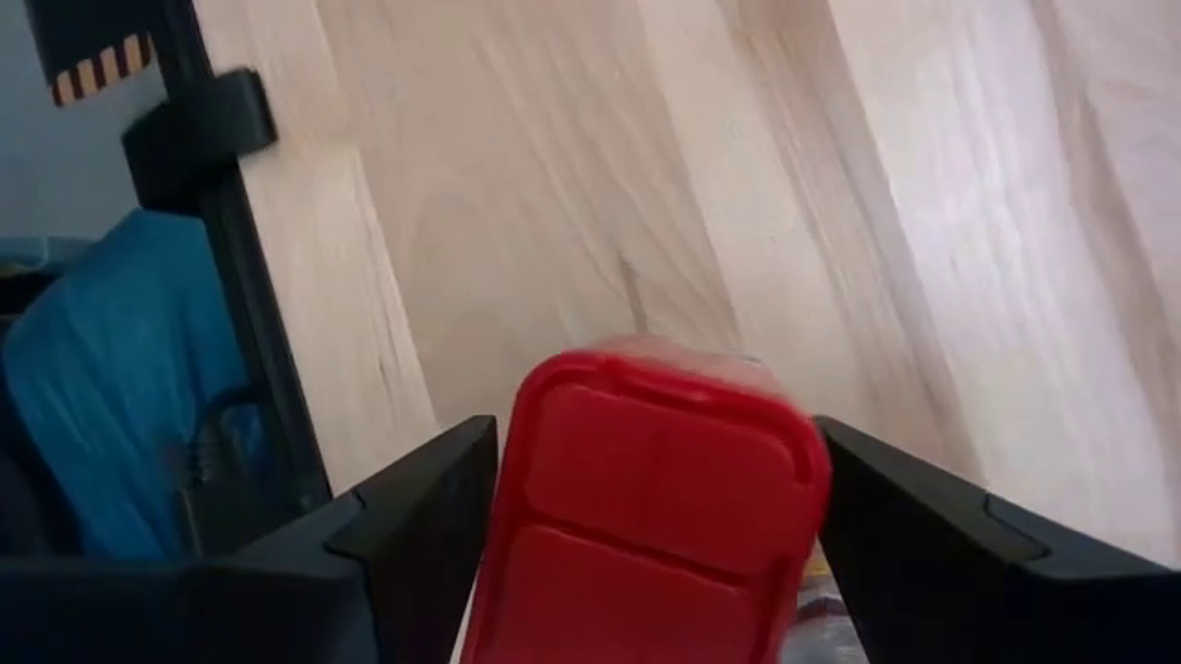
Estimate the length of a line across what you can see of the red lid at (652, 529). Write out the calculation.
Real size ≈ 4.7 cm
Endpoints: (495, 496), (804, 561)
Size in the image = √((804 − 495)² + (561 − 496)²) = 316 px
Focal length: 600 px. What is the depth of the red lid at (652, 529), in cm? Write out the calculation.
Depth = focal length × real size / size in the image = 600 × 4.7 / 316 = 8.9 cm
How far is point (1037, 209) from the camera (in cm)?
14.4
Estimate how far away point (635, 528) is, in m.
0.09
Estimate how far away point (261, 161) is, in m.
0.20
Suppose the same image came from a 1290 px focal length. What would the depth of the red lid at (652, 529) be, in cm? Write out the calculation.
Depth = focal length × real size / size in the image = 1290 × 4.7 / 316 = 19.2 cm
